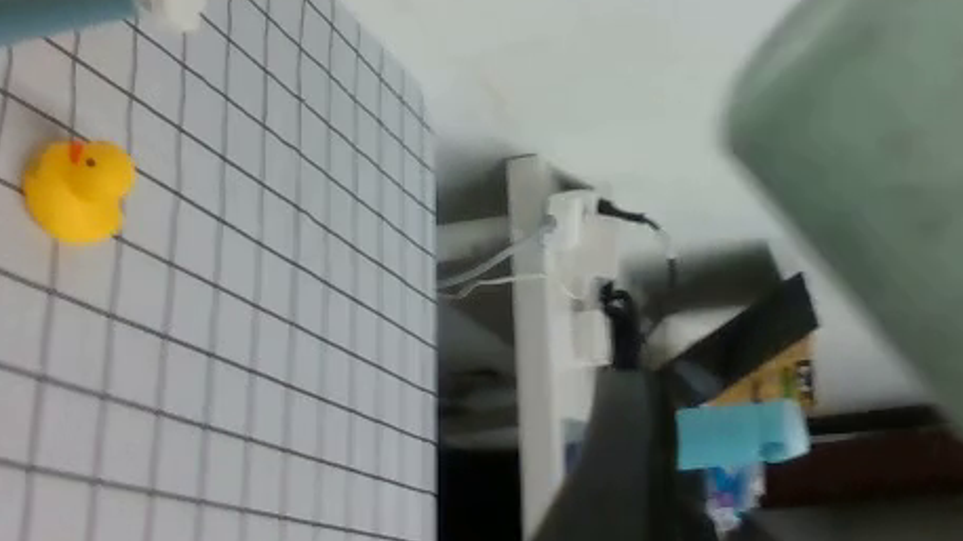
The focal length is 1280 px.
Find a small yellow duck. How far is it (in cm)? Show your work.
Pixel: (79, 179)
Opposite edges: (77, 142), (77, 243)
Apparent size = 243 - 142 = 101 px
Real size ≈ 4.4 cm
Distance from the camera = focal length · real size / apparent size = 1280 · 4.4 / 101 = 55.8 cm
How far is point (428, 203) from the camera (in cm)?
103.6
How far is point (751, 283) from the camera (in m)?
1.584
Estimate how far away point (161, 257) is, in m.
0.639
